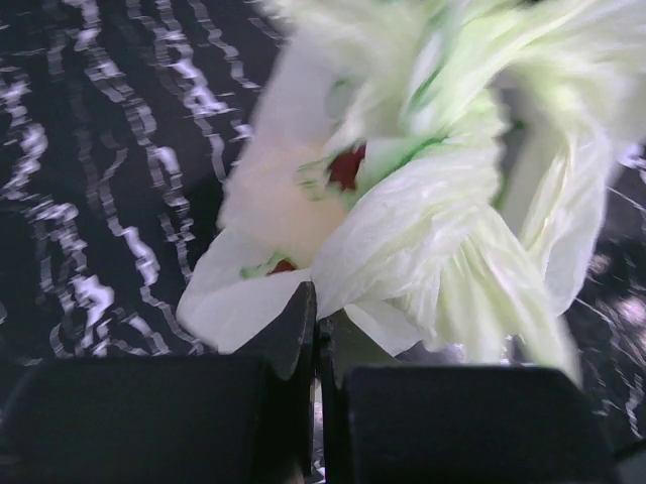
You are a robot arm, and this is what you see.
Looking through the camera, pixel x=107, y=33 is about 13.6 in away.
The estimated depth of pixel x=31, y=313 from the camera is 12.9 in.
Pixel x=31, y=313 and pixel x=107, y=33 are 9.9 in apart.
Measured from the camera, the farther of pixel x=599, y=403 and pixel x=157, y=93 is pixel x=157, y=93.
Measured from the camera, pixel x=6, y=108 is 13.7 in away.
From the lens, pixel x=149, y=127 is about 13.1 in away.
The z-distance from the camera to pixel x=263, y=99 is 12.7 in.
